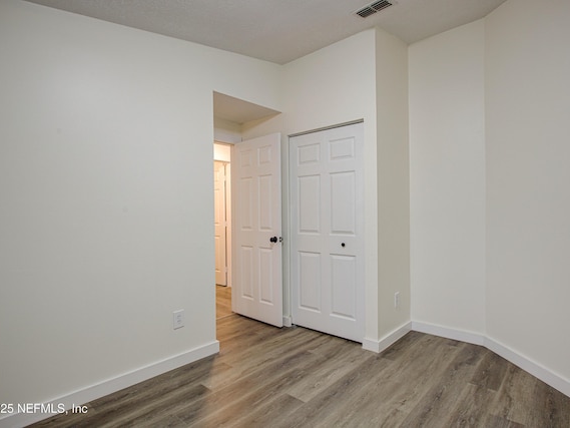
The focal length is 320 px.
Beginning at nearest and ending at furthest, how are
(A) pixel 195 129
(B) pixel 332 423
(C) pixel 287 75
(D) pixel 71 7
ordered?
(B) pixel 332 423
(D) pixel 71 7
(A) pixel 195 129
(C) pixel 287 75

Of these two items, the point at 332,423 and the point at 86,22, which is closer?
the point at 332,423

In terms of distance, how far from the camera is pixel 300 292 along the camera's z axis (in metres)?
3.42

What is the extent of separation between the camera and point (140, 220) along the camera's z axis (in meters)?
2.47

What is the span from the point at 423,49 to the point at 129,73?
2.67 meters

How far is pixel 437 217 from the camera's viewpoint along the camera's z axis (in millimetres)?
3030

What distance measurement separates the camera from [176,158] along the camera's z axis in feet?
8.74

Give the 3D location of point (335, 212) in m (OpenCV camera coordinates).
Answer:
(0.49, -0.01, 3.07)

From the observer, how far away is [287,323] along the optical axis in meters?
3.48

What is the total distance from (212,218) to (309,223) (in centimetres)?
99

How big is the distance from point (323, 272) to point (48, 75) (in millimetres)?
2642

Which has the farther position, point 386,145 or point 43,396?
point 386,145

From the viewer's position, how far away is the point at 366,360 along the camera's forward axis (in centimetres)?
259

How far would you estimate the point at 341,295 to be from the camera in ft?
10.0

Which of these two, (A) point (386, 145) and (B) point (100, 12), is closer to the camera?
(B) point (100, 12)

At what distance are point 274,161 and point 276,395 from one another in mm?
2170

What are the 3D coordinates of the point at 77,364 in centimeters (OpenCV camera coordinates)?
(-137, 100, 217)

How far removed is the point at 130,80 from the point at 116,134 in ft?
1.43

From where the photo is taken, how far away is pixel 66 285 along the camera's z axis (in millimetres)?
2154

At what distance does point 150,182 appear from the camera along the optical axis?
2.53m

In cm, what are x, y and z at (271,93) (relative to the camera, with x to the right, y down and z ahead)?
(-13, -128, 340)

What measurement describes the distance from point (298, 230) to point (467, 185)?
1.68 m

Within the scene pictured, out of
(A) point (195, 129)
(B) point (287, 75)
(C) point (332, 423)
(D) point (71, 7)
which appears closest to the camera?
(C) point (332, 423)
